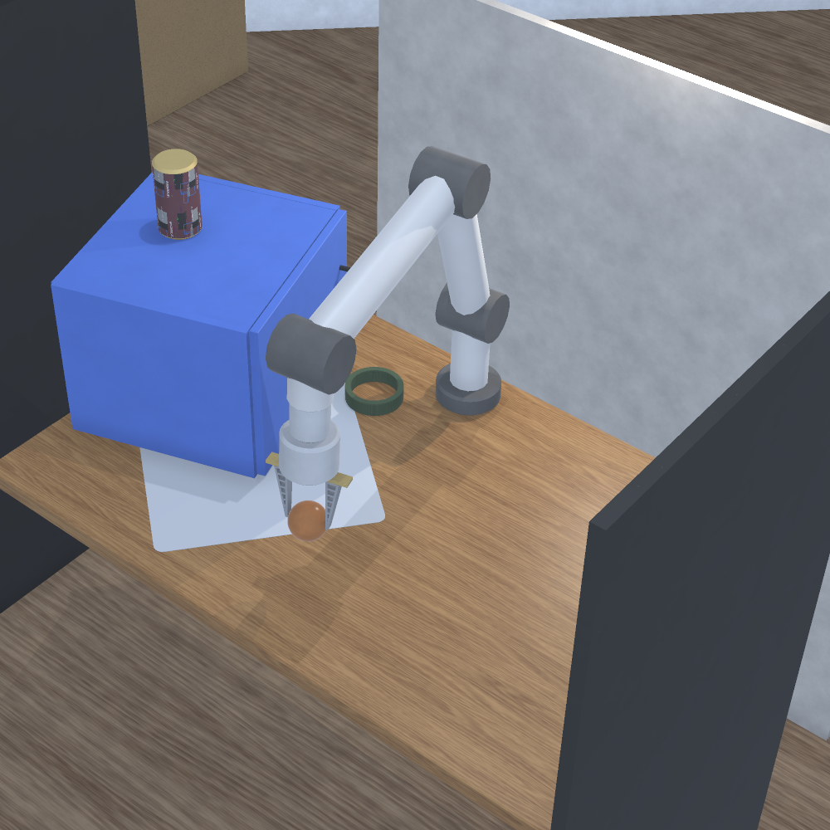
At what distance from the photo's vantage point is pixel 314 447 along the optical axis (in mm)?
2144

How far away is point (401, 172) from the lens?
2.962 metres

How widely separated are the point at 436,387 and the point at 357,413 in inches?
5.23

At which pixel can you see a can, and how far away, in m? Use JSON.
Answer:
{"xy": [177, 193], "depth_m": 2.404}

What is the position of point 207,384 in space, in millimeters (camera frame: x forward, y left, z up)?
(2381, 300, 44)

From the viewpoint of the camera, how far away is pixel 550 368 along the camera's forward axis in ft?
9.756

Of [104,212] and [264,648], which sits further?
[104,212]

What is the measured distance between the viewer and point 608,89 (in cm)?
256.5

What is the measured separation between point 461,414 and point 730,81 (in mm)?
2625

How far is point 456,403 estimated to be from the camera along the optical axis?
257.6cm

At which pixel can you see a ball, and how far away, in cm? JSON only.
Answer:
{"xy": [307, 520], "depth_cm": 224.0}

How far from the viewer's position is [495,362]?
10.042 feet

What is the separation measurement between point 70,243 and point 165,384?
24.26 inches

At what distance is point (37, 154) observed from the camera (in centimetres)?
275.7

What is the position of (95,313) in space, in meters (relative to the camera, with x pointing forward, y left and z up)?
(2.372, 0.461, 0.147)

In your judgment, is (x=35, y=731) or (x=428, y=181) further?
(x=35, y=731)

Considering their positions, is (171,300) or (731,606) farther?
(171,300)

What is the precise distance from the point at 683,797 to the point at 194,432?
0.886 m

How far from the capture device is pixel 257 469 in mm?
2467
